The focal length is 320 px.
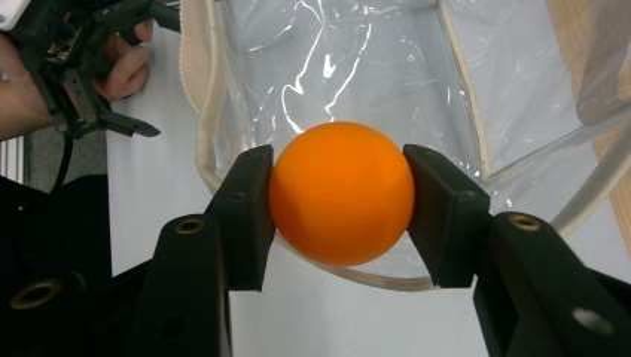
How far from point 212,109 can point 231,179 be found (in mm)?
50

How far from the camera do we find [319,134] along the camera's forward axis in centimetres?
10.0

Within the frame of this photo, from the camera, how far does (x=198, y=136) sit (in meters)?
0.114

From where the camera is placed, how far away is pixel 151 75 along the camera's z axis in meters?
0.363

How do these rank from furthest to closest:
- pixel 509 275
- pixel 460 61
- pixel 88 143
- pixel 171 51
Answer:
pixel 88 143 → pixel 171 51 → pixel 460 61 → pixel 509 275

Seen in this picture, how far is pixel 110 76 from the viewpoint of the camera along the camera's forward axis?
31.5 cm

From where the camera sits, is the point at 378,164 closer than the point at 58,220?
Yes

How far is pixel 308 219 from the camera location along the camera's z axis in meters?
0.091

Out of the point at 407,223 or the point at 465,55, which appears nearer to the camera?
the point at 407,223

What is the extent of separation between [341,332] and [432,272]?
0.808 feet

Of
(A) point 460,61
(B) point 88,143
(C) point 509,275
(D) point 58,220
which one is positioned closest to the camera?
(C) point 509,275

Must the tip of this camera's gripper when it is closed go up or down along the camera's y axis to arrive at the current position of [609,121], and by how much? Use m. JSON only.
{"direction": "up", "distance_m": 0.037}

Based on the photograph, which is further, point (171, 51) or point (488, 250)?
point (171, 51)

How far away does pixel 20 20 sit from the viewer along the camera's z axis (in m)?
0.230

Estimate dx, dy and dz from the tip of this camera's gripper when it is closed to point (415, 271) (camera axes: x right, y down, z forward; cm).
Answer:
(8.8, 7.9, 19.4)

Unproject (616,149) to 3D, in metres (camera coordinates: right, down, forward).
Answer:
(0.112, -0.011, 0.118)

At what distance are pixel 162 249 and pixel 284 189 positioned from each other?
1.47 inches

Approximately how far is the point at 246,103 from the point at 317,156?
0.907 ft

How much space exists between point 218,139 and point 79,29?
23.7 cm

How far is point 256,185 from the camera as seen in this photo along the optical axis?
86 millimetres

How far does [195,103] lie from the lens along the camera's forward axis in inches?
6.55

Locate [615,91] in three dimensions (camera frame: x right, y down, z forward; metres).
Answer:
(0.148, -0.043, 0.158)

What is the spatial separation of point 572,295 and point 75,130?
321 millimetres

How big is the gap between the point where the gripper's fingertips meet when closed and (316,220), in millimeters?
24

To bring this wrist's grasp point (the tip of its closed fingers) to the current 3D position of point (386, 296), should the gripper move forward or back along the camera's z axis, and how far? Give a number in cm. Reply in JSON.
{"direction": "forward", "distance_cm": 19.2}

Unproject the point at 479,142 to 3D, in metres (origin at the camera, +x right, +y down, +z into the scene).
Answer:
(0.163, -0.037, 0.316)

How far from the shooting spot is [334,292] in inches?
12.17
